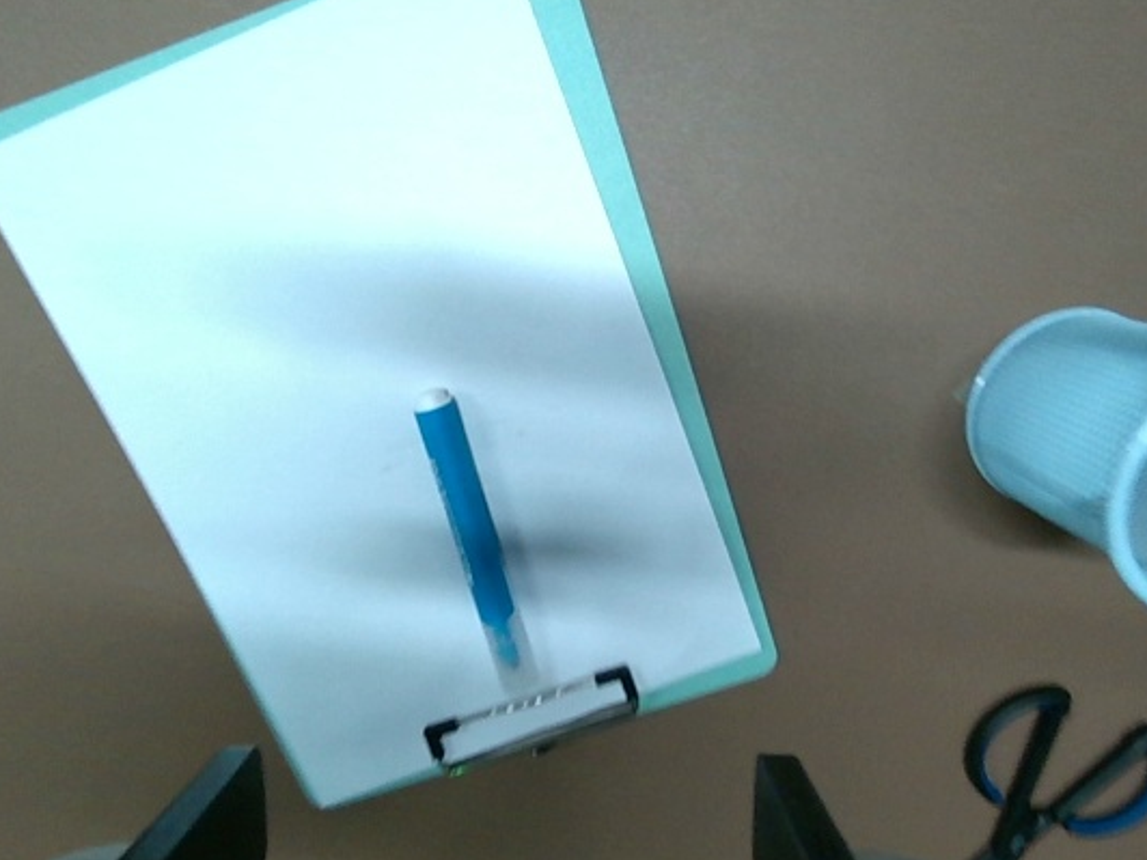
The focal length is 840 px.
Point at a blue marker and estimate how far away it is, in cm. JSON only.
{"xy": [440, 419], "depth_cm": 32.0}
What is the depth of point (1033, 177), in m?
0.311
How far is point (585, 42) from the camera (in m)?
0.293
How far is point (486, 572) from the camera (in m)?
0.341
